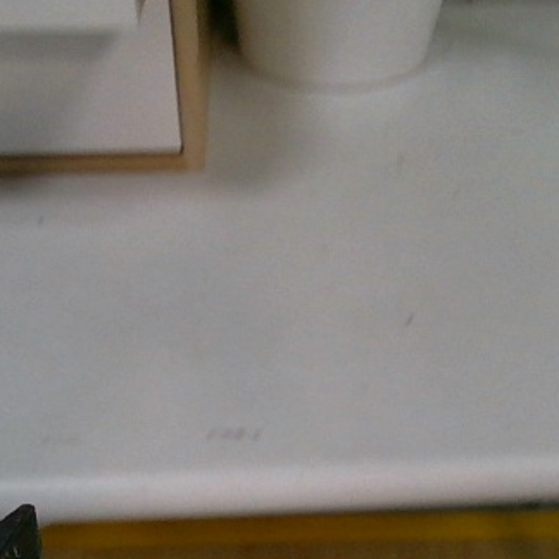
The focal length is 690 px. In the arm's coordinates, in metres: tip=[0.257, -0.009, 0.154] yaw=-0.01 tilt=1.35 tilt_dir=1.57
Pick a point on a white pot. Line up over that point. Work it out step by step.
White pot: pixel (332, 16)
Going straight down, the gripper lands: below the image
Error right in the image: about 0.038 m
Error up in the image: about 0.413 m
Image right, in the arm's axes = (cos(yaw), sin(yaw)) = (cos(-0.01), sin(-0.01)) = (1.000, -0.010)
Image up, in the arm's axes = (-sin(yaw), cos(yaw)) = (0.010, 1.000)
Move = error right * image right + error up * image up = 0.038 * (1.000, -0.010) + 0.413 * (0.010, 1.000) = (0.042, 0.413) m
Target = tip + move = (0.257, -0.009) + (0.042, 0.413) = (0.299, 0.404) m
Distance to move = sqrt(0.042^2 + 0.413^2) = 0.415 m
Already lined up (within 0.02 m)? 0.415 >= 0.02, so no
